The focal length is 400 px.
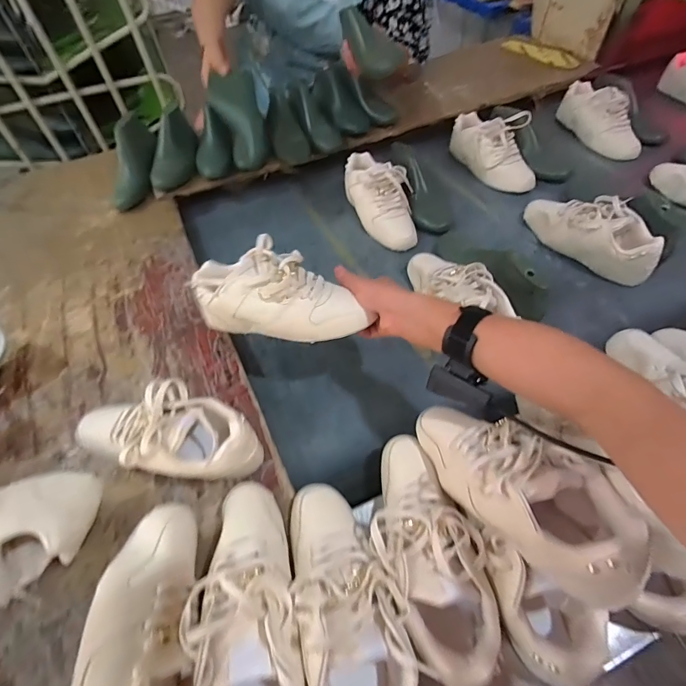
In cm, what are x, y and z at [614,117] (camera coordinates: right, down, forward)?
(69.8, -58.1, 102.9)

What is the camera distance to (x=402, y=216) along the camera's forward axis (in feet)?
2.67

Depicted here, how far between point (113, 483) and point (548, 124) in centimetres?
136.0

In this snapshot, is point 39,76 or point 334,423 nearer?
point 334,423

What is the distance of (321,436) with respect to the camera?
1.896ft

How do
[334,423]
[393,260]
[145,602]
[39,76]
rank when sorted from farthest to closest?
[39,76]
[393,260]
[334,423]
[145,602]

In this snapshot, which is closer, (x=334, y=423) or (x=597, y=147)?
(x=334, y=423)

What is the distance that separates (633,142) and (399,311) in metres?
1.00

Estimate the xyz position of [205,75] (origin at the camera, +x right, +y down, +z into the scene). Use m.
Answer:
(-0.288, -0.561, 0.839)

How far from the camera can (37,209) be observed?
881 mm

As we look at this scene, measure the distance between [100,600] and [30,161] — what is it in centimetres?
126.9

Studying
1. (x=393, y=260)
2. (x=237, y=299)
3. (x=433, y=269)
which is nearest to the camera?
(x=237, y=299)

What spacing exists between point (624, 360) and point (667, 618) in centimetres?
26.8

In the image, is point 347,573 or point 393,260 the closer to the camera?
point 347,573

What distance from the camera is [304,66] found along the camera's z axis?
119.9 centimetres

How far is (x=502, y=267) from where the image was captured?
69.4cm

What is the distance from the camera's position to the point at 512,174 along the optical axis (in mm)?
911

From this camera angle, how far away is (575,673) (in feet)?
1.11

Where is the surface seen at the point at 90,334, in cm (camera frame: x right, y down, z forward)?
(-41.8, -1.4, 66.3)

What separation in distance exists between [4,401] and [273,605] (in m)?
0.52

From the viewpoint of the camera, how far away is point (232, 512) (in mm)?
438

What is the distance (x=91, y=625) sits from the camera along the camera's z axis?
1.151 feet

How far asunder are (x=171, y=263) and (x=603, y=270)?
2.668ft
